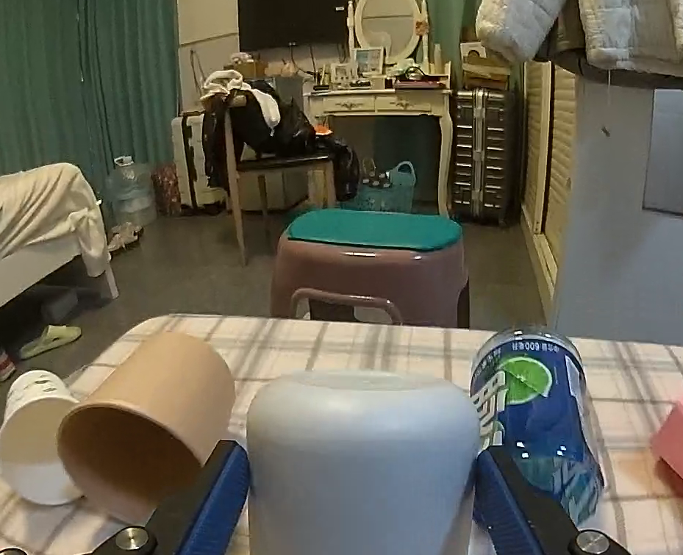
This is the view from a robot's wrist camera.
How far is the point at column 105, row 216 beyond the point at column 617, row 388 as seen from the camera?
234 cm
How far is the point at column 238, row 122 beyond the point at column 87, row 392 as seen from the camera?
137 cm
The point at column 128, row 170 is less than 500 cm from camera, true?
Yep
The point at column 617, row 388 and the point at column 30, row 53: distance?
374 cm
Distance from the point at column 238, row 122 to the point at column 105, row 216?
146 cm
Depth estimate for the point at column 30, row 53, please.
244 cm
How far does the point at column 379, row 90 lie from the point of view of this shot?
213 cm
